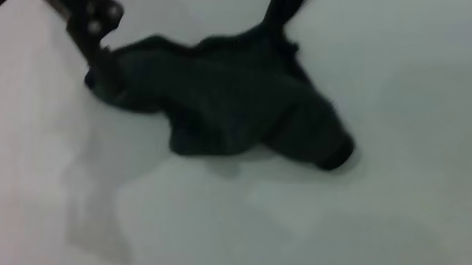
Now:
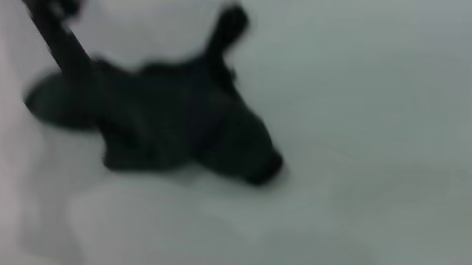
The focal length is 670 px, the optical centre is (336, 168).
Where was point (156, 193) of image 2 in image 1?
[223, 178]
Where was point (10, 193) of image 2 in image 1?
[77, 179]
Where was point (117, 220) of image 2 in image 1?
[186, 207]
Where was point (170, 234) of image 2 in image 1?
[241, 223]
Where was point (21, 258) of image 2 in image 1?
[94, 250]
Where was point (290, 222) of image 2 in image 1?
[364, 209]
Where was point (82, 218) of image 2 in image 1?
[151, 206]
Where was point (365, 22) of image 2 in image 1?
out of view
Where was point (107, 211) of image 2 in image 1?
[175, 198]
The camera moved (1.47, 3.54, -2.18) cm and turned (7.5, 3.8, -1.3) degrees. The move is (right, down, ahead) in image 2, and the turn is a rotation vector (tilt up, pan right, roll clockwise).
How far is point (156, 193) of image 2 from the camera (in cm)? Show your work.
Match in image 1: (223, 178)
Lens distortion: small
Without the rotation = (223, 178) rotated by (-7.5, -3.8, 1.3) degrees = (174, 264)
Parallax in y = 264 - 193 = 71 px
Pixels from centre = 264 - 168 = 96 px
Depth = (focal length * move down - pixels from centre * move ahead) / parallax = (670 * 3.54 - 96 * (-2.18)) / 71 = (2371.8 - (-209.28)) / 71 = 2581.08 / 71 = 36.4 cm
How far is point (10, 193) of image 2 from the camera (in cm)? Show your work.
Match in image 1: (77, 179)
Lens distortion: small
Without the rotation = (77, 179) rotated by (-7.5, -3.8, 1.3) degrees = (20, 262)
Parallax in y = 262 - 193 = 69 px
Pixels from centre = 262 - 168 = 94 px
Depth = (focal length * move down - pixels from centre * move ahead) / parallax = (670 * 3.54 - 94 * (-2.18)) / 69 = (2371.8 - (-204.92)) / 69 = 2576.72 / 69 = 37.3 cm
